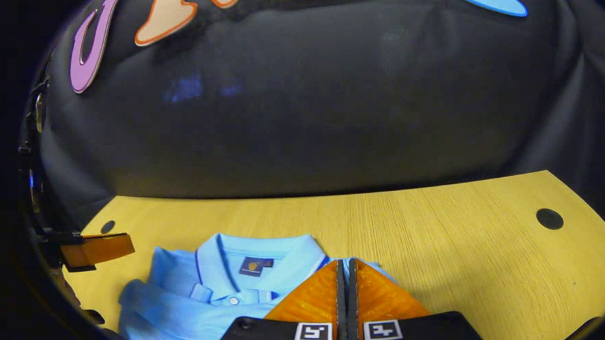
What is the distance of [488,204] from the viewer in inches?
9.32

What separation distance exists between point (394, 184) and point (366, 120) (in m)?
0.132

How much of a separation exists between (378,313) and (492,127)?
370 millimetres

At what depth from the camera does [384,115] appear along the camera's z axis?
26.8 cm

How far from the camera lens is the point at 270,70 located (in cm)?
24.9

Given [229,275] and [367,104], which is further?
[367,104]

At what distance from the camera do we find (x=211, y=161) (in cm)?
33.2

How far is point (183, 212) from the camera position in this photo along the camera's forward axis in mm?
365

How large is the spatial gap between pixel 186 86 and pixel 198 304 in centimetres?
31.8

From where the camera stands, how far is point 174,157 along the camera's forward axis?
13.14 inches

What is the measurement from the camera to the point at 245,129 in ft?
0.973

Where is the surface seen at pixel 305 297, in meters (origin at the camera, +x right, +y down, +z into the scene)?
(-0.002, 0.074, 0.095)

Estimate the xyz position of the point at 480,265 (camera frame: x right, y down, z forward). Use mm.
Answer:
(192, 127, 161)

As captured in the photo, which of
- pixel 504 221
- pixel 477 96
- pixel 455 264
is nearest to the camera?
pixel 455 264

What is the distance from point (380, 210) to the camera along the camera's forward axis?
0.968 ft

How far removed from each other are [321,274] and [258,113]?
23.8cm

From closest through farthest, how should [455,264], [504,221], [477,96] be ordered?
1. [455,264]
2. [504,221]
3. [477,96]

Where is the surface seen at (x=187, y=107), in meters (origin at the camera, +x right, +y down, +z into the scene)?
(-0.176, -0.102, 0.282)

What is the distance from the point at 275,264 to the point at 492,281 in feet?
0.829

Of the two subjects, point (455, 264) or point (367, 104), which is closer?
point (455, 264)

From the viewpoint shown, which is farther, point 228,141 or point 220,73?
point 228,141

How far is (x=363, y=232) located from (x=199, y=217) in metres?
0.274

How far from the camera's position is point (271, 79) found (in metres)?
0.255
